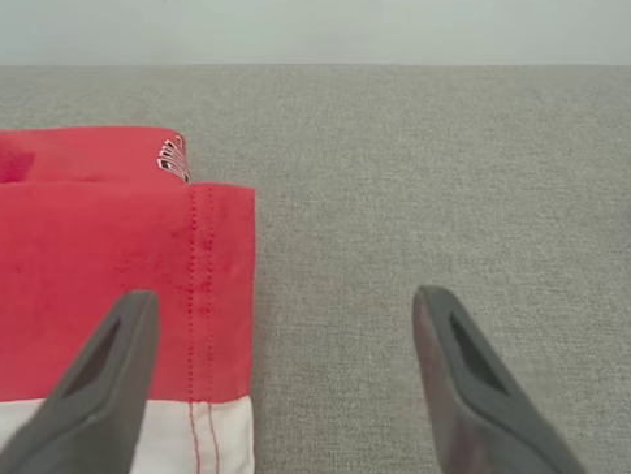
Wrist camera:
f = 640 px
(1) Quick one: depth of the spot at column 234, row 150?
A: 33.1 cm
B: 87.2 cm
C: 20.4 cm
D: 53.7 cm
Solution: A
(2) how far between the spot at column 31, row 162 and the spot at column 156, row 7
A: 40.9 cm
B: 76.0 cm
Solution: A
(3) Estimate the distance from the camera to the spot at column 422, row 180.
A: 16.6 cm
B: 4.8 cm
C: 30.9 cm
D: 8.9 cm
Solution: C
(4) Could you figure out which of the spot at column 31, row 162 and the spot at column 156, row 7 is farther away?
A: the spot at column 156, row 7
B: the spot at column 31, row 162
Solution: A
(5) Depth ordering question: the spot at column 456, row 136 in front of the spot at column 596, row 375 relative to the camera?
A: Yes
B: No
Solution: B
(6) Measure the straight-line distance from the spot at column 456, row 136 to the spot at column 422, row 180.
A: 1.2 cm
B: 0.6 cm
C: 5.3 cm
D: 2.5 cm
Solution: C
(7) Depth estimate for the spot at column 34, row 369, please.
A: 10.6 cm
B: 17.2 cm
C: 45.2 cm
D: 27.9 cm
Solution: B
